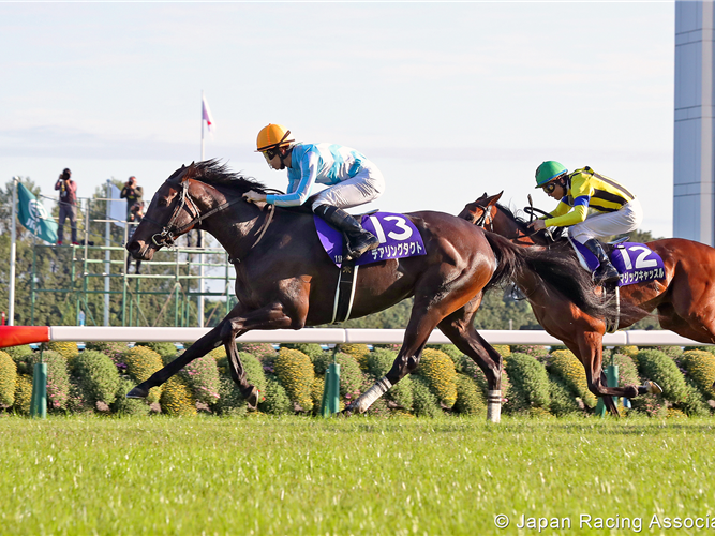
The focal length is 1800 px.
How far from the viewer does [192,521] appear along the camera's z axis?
6489 millimetres

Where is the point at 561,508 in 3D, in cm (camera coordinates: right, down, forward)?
(79, 93, 696)

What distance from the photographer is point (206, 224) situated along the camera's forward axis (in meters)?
13.0

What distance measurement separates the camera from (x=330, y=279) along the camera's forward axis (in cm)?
1263

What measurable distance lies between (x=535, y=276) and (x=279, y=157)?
8.53ft

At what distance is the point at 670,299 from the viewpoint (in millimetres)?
15715

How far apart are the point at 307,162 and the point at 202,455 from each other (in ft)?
12.8

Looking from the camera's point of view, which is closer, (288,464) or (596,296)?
(288,464)

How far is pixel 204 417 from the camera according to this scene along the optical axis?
14.8 metres

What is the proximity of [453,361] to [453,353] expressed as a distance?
15 centimetres

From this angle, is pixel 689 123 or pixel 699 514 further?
pixel 689 123

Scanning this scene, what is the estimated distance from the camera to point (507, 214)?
53.4 ft

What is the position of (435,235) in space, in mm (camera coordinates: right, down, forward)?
(570, -238, 13148)

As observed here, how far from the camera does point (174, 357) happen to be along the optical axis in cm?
1602

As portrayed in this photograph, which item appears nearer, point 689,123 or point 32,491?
point 32,491

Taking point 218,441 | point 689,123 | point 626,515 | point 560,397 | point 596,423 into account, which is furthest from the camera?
point 689,123

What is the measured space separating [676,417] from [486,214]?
2.80 m

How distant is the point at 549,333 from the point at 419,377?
1.66 metres

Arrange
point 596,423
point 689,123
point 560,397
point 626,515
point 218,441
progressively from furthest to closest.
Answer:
point 689,123 > point 560,397 > point 596,423 > point 218,441 > point 626,515

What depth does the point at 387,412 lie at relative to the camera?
15.9 m

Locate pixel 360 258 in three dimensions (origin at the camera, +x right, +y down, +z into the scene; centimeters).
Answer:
(2, -6, 1266)

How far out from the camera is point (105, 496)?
23.6 ft

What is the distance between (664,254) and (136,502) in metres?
9.32
